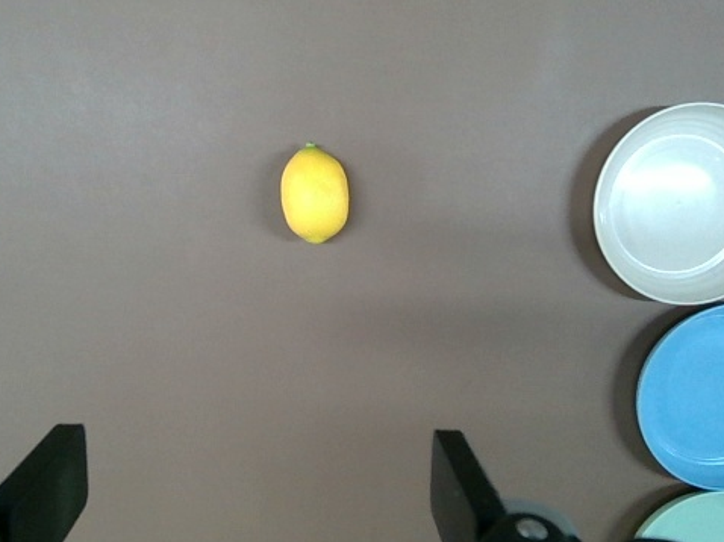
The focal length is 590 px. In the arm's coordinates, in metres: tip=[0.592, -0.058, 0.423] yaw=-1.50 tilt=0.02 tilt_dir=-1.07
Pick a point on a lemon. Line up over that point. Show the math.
Lemon: pixel (314, 177)
Going straight down, the gripper lands at: (278, 265)
Offset right in the picture ≈ 0.034 m
Offset up in the picture ≈ 0.086 m
Picture right, in the arm's axes = (cos(yaw), sin(yaw)) = (cos(-1.50), sin(-1.50)) = (0.071, -0.997)
Picture up, in the arm's axes = (-sin(yaw), cos(yaw)) = (0.997, 0.071)
Move = offset right * picture right + offset up * picture up = 0.034 * (0.071, -0.997) + 0.086 * (0.997, 0.071) = (0.088, -0.028) m
New position = tip + move = (0.592, -0.058) + (0.088, -0.028) = (0.680, -0.086) m
Length of the move = sqrt(0.088^2 + (-0.028)^2) = 0.092 m
Lined up to begin with (within 0.02 m)? 0.092 >= 0.02, so no
